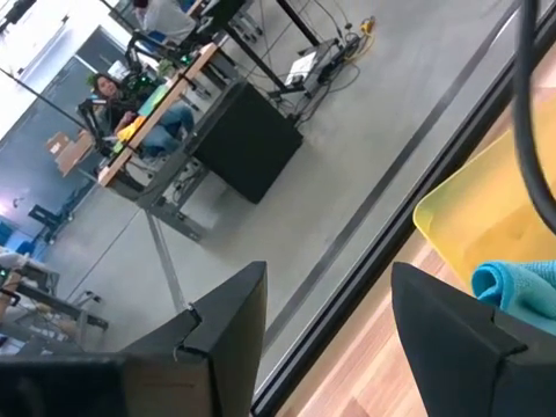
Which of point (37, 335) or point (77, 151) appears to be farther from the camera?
point (77, 151)

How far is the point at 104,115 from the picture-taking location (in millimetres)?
2853

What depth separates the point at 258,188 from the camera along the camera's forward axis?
255.7cm

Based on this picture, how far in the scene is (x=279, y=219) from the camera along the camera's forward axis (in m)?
2.322

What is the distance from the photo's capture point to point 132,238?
13.492 feet

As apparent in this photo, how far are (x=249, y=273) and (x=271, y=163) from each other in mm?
2487

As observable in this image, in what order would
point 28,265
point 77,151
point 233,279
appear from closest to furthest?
point 233,279 → point 28,265 → point 77,151

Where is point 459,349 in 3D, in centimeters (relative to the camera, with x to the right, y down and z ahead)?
(3.4, 2.6, 6.8)

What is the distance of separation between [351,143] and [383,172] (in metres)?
0.427

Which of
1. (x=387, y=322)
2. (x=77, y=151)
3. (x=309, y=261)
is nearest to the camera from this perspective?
(x=387, y=322)

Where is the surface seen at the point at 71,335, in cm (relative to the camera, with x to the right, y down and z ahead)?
(-156.4, 96.2, 288.1)

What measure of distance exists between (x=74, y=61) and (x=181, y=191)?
1.842m

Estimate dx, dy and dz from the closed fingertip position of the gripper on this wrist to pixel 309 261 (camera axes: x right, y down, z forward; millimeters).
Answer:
(148, 249, 1802)

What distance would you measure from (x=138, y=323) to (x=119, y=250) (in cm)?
154.3

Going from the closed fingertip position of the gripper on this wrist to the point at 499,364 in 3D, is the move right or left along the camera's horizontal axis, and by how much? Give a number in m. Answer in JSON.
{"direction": "right", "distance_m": 0.019}

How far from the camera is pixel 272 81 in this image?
309.1 cm

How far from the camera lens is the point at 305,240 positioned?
2.034m

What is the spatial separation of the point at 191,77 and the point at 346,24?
1.469m

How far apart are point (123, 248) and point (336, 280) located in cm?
309.8

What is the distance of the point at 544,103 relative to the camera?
1.124 feet

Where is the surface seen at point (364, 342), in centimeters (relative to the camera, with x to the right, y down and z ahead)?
(7.9, 12.2, 33.7)

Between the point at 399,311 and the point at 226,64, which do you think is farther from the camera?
the point at 226,64

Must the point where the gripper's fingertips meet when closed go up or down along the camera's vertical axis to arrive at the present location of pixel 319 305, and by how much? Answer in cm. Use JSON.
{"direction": "down", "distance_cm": 41.9}

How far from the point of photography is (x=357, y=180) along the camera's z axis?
203.0 centimetres

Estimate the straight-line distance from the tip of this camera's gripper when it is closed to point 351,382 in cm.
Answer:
25.7

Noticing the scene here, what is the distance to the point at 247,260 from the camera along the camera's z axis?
2.308 metres

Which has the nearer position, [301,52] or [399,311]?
[399,311]
